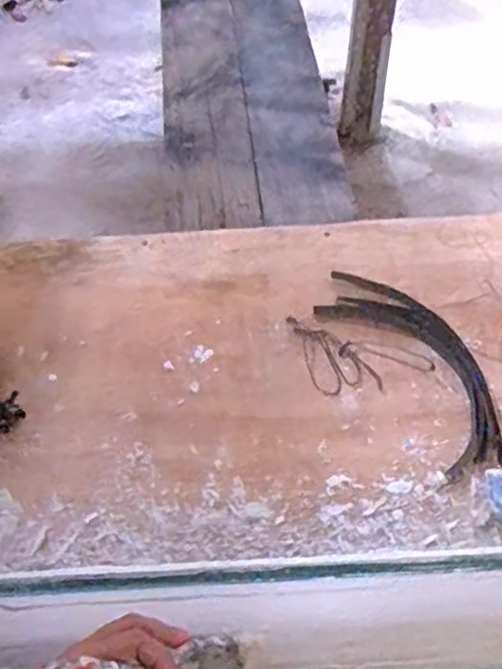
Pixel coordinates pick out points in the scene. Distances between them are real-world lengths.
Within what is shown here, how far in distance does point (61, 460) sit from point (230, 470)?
0.172 m

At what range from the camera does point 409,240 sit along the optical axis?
34.05 inches

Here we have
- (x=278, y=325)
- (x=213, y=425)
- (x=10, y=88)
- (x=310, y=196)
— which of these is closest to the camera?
(x=213, y=425)

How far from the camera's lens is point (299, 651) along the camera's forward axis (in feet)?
1.643

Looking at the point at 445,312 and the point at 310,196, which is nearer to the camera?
the point at 445,312

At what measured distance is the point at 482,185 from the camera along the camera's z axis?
6.943ft

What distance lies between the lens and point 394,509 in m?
0.639

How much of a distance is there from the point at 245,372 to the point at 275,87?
1030mm

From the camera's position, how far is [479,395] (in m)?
0.722

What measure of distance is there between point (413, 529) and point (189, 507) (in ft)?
0.692

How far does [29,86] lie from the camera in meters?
2.637

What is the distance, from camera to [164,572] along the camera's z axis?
545 millimetres

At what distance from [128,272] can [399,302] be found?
33.0 centimetres

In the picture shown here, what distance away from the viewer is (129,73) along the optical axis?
257.1 centimetres

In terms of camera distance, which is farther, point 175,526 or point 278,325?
point 278,325

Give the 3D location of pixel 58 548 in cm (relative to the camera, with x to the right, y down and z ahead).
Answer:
(-17.8, 19.8, 61.0)

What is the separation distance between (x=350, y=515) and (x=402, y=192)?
65.34 inches

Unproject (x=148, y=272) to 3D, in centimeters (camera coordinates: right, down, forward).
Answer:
(-12.8, -7.6, 84.7)

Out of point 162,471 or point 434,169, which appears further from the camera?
point 434,169

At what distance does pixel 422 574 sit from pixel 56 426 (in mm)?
390

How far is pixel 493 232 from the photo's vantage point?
2.872ft

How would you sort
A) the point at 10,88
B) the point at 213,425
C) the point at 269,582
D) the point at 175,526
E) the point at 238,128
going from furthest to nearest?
the point at 10,88
the point at 238,128
the point at 213,425
the point at 175,526
the point at 269,582

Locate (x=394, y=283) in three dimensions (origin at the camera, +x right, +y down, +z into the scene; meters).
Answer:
(0.172, -0.061, 0.829)
